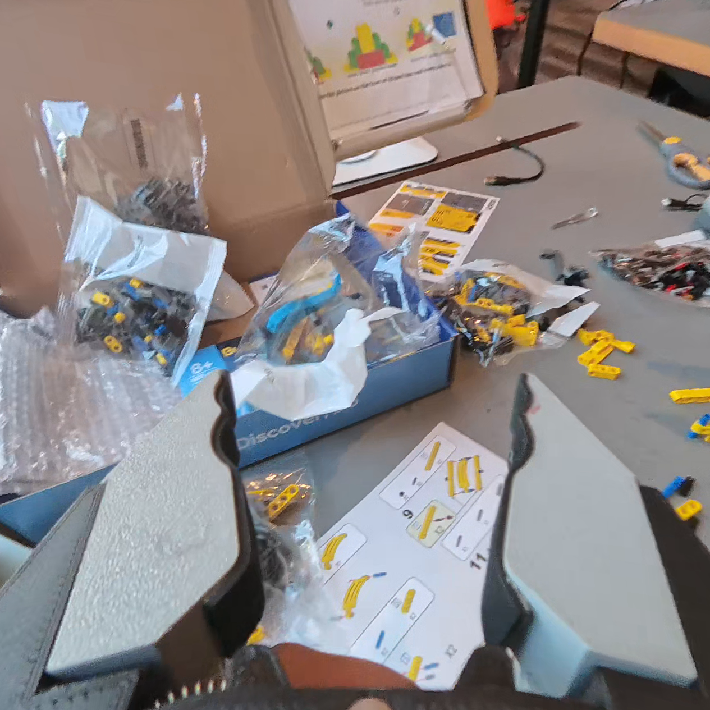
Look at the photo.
**Question:** How far does the camera sit from the spot at (330,396)? Measure in inches. Tell me briefly.
**Answer:** Depth: 11.3 in.

**Question:** How far is the spot at (8,443) located from the spot at (58,151)? Measure in inches. Tell me briefly.
**Answer:** It comes to 9.2 in.

**Question:** Which is farther out, the spot at (8,443) or the spot at (392,299)? Tell me briefly.
**Answer:** That would be the spot at (392,299).

**Question:** Based on this photo, what's the distance between the spot at (392,299) and the spot at (330,396)? Measure in inches. Tell me briefly.
**Answer:** ~4.8 in

**Question:** What distance is there between the spot at (44,516) and the spot at (559,339)? Measure in inches. Tell me briefly.
**Answer:** Just about 15.9 in.

